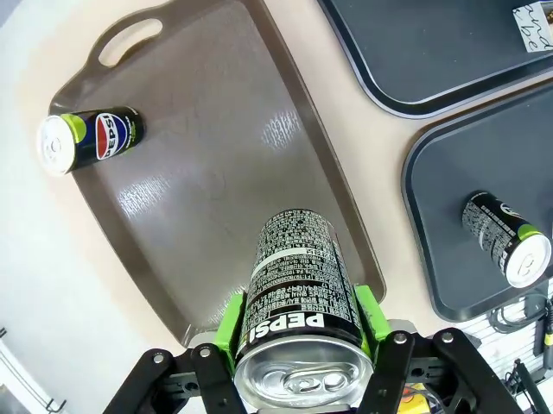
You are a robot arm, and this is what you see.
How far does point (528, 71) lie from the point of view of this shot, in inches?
9.4 inches

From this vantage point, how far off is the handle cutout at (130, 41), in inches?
10.7 inches

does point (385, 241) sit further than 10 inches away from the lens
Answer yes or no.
yes

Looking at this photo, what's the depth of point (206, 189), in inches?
13.1 inches

